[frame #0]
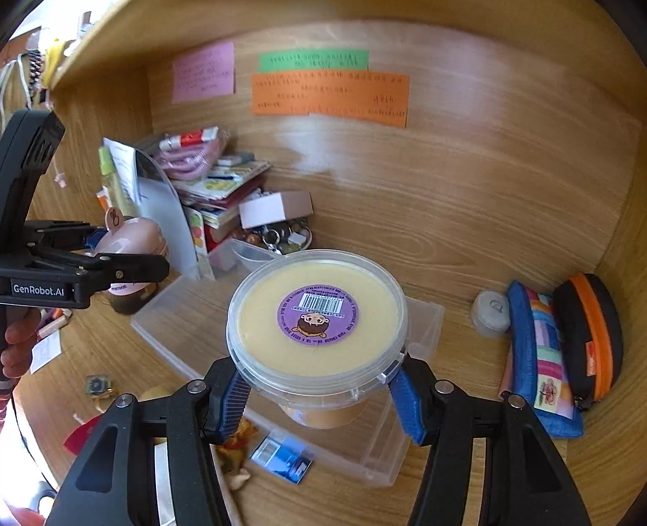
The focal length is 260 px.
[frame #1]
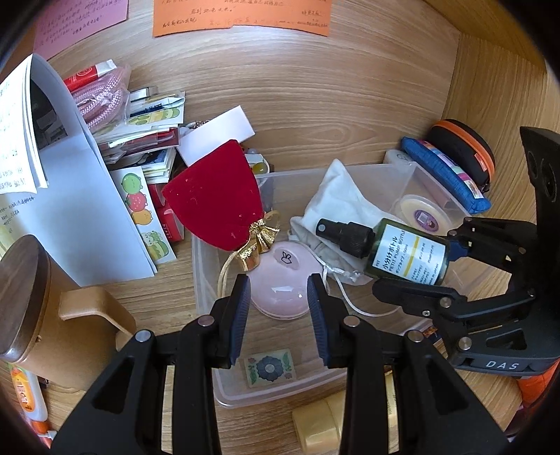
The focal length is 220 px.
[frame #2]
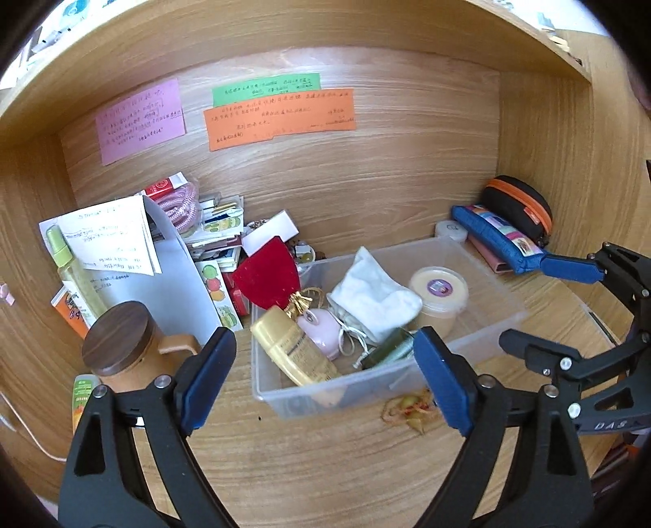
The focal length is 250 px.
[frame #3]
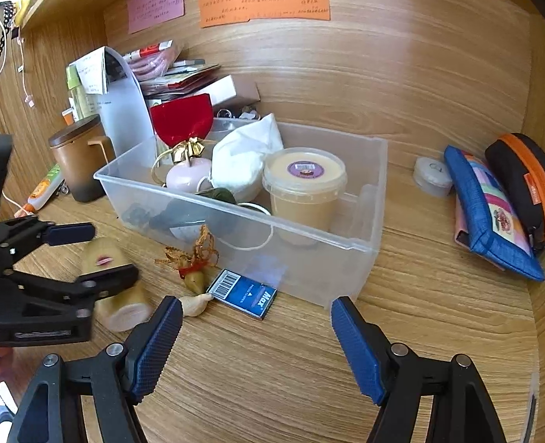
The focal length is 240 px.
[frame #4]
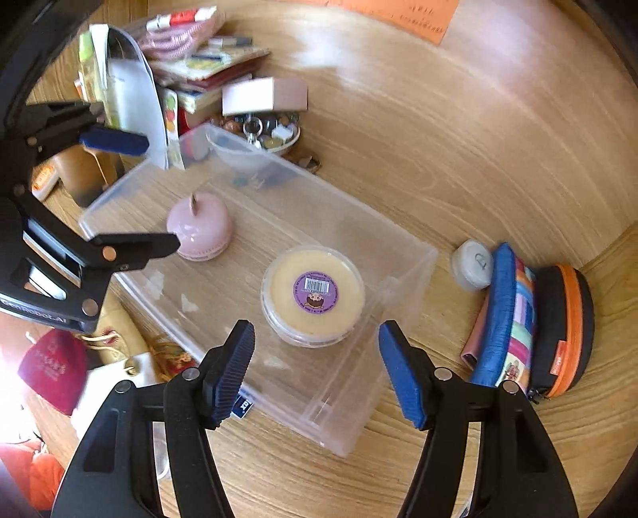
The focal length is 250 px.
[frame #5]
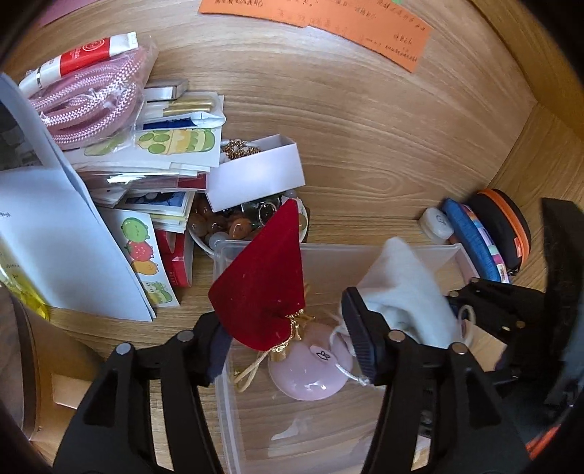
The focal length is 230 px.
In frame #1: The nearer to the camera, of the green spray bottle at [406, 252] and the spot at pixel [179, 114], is the green spray bottle at [406, 252].
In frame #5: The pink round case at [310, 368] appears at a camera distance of 129 mm.
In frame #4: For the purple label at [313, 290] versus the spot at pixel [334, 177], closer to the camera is the purple label at [313, 290].
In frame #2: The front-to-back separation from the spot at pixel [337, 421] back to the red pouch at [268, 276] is 47 mm.
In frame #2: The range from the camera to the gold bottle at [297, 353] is 199 mm.
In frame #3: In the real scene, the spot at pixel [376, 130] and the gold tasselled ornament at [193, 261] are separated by 308 mm, point to point.
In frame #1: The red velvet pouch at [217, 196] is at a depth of 137 mm.
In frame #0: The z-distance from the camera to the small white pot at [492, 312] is 278 mm.
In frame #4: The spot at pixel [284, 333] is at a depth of 153 mm.
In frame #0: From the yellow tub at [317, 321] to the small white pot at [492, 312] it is 293 mm.
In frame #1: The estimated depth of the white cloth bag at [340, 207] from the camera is 161 mm.
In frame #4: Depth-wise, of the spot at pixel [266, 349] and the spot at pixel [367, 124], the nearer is the spot at pixel [266, 349].
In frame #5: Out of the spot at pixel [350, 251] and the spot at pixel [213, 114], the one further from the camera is the spot at pixel [350, 251].
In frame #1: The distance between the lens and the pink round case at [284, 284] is 149 mm.
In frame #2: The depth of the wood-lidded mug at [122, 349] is 144 mm.
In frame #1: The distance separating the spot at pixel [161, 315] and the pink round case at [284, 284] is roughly 115 mm.
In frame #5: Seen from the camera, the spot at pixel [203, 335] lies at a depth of 78 mm.
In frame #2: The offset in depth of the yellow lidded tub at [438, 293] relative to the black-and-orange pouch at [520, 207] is -76 mm.
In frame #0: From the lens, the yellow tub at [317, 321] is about 87 mm away.
